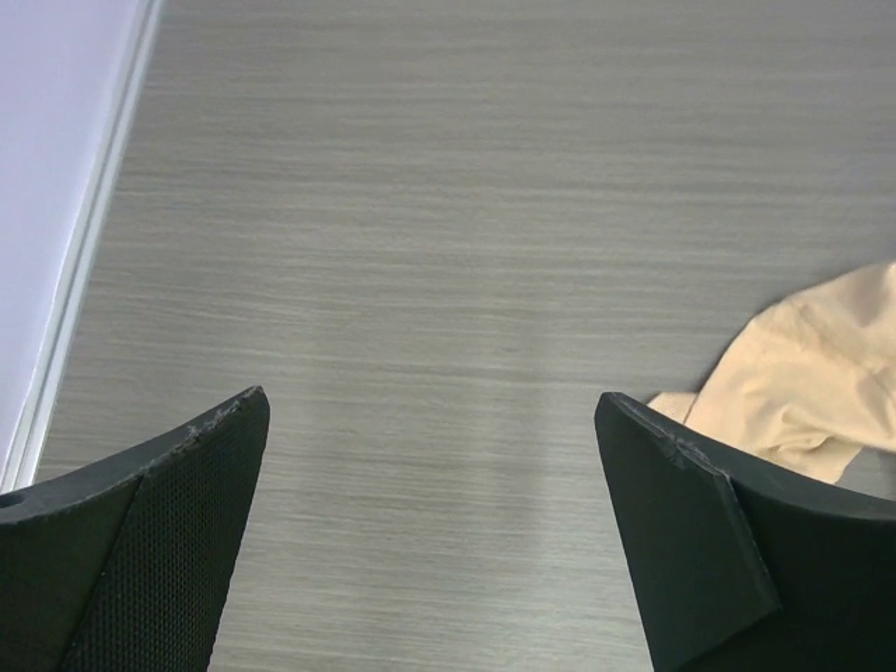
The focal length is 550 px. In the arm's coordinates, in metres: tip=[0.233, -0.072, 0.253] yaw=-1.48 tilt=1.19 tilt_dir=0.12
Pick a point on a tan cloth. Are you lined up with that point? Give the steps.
Tan cloth: at (798, 395)
Where the gripper would land if lowered vertically: (465, 473)
Gap right in the picture: about 0.228 m
Gap up in the picture: about 0.049 m
Picture right, in the arm's axes = (cos(yaw), sin(yaw)) = (cos(-1.48), sin(-1.48)) = (0.091, -0.996)
Picture up, in the arm's axes = (-sin(yaw), cos(yaw)) = (0.996, 0.091)
Move = gap right * picture right + gap up * picture up = 0.228 * (0.091, -0.996) + 0.049 * (0.996, 0.091) = (0.070, -0.223) m
Goal = tip + move = (0.233, -0.072) + (0.070, -0.223) = (0.303, -0.295) m
Length of the move = sqrt(0.070^2 + (-0.223)^2) = 0.234 m
Lined up (within 0.02 m)? 0.234 >= 0.02, so no
